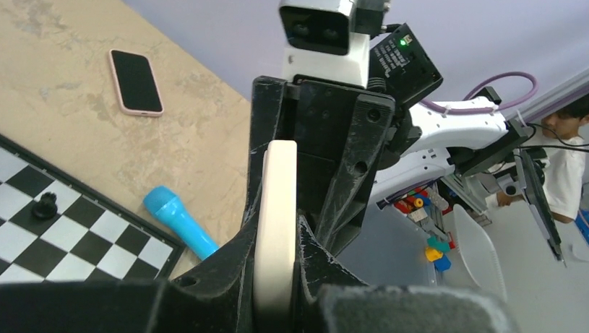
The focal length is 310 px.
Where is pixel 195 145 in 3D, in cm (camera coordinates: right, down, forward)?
(-19.6, -4.1, 61.3)

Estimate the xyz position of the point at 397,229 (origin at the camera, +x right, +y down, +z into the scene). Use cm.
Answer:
(30.2, 18.5, 90.9)

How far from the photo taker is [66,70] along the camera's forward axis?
521 millimetres

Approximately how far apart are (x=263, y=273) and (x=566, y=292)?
277.1cm

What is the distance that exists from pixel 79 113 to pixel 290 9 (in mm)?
475

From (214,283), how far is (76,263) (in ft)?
1.321

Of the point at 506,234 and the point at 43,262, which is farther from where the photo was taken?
the point at 506,234

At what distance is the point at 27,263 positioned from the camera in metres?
0.346

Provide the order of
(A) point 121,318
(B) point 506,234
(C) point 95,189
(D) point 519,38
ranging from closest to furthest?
(A) point 121,318
(C) point 95,189
(D) point 519,38
(B) point 506,234

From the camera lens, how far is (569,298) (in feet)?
6.537

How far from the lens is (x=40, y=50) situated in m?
0.510

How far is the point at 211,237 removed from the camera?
531 mm

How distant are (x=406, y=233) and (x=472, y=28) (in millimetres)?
571

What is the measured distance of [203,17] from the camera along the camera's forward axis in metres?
0.711

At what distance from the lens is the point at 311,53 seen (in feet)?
0.660

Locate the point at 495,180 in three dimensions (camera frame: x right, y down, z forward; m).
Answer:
(0.544, 0.039, 0.831)

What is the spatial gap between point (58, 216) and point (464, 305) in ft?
1.567

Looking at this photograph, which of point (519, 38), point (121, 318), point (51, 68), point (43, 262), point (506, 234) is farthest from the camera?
point (506, 234)

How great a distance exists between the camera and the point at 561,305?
2.003 meters

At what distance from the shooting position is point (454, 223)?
1.156 meters

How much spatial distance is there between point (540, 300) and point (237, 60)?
2.552 meters

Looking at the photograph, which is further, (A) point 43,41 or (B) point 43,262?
(A) point 43,41

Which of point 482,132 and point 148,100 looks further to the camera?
point 148,100
